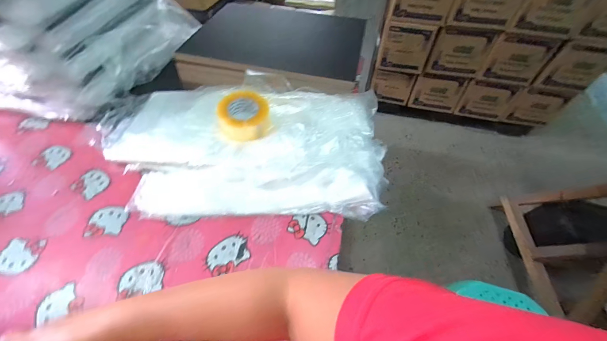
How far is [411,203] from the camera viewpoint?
1.596 m

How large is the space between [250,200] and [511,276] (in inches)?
56.68

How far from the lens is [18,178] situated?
637mm

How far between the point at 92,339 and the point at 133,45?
806mm

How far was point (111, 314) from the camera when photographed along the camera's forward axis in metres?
0.290

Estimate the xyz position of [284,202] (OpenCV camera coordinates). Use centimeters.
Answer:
(-4.2, 7.0, 59.8)

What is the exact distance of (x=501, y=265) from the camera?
134.3cm

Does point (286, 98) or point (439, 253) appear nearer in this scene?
point (286, 98)

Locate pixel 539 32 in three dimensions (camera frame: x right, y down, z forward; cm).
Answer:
(112.0, -65.7, 127.8)

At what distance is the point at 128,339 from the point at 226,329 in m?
0.107

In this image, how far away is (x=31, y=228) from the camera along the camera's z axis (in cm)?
56.1

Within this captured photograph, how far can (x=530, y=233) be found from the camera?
1222 millimetres

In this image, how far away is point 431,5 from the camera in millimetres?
1351

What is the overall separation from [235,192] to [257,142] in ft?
0.471

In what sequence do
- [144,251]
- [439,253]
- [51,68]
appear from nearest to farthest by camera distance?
1. [144,251]
2. [51,68]
3. [439,253]

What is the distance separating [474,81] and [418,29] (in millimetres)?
502

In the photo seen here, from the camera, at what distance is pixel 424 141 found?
202.1 cm

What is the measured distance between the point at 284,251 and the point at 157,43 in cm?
76.5

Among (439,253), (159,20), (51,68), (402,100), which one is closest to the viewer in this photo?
(51,68)

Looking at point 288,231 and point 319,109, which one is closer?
point 288,231

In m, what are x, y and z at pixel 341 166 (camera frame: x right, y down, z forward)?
(0.085, -0.008, 0.604)

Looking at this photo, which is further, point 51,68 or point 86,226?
point 51,68

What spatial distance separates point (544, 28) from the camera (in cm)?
126.7
